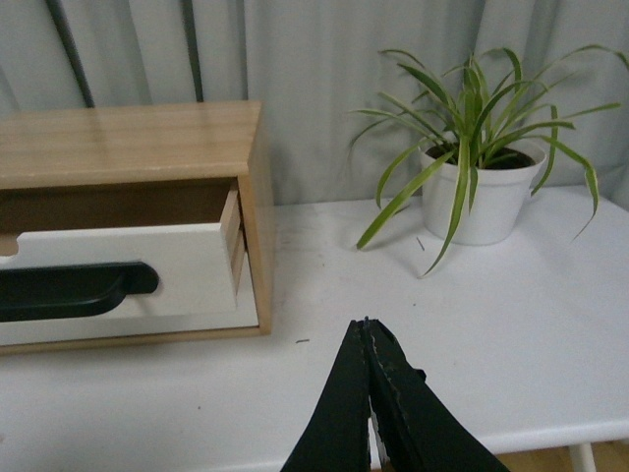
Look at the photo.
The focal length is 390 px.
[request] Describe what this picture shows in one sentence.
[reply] A dark gripper reaches over a white table that holds a wooden cabinet with an open drawer and a leafy green plant in a white pot, with a pale curtain behind.
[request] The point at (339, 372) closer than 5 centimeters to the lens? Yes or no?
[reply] no
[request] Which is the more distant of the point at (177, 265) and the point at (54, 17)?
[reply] the point at (54, 17)
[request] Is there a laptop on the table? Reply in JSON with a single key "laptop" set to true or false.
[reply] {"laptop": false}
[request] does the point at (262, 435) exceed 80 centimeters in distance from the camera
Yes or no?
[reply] no
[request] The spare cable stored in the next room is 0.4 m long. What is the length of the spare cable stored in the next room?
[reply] The spare cable is 0.4 m long.
